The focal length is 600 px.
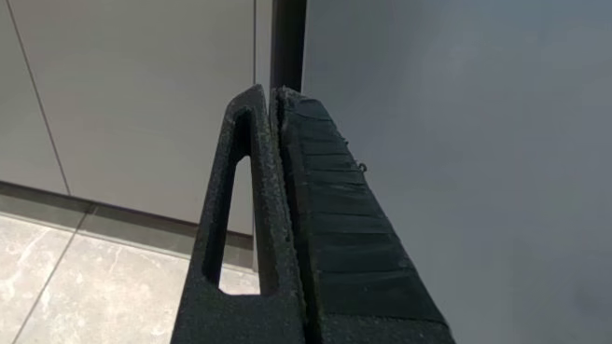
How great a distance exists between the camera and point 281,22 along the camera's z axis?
660 mm

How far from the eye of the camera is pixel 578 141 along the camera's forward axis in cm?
58.3

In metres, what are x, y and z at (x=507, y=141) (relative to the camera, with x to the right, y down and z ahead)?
(0.186, -0.030, 0.599)

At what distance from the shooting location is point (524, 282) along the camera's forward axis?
0.75 m

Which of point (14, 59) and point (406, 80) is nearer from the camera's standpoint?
point (406, 80)

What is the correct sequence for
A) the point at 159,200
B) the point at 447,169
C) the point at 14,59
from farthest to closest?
the point at 159,200, the point at 14,59, the point at 447,169

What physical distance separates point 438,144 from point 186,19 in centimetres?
30.3

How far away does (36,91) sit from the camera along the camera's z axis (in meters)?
0.79

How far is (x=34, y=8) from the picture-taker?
0.68 m

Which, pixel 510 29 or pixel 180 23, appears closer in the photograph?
pixel 510 29

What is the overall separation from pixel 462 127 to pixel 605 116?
0.390 ft

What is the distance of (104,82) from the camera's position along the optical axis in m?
0.75

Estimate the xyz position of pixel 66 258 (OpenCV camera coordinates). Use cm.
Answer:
(-40.4, 14.6, 97.9)

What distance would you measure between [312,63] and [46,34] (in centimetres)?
36.1

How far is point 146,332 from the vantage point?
91.0 centimetres

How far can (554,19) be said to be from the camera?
0.50 metres

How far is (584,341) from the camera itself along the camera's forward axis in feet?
2.66

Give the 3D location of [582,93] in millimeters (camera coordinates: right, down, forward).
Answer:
(233, -68, 546)

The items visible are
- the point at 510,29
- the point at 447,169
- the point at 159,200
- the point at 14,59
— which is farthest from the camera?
the point at 159,200

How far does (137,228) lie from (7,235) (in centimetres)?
22.7

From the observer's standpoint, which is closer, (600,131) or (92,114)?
(600,131)

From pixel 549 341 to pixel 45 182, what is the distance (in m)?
0.76
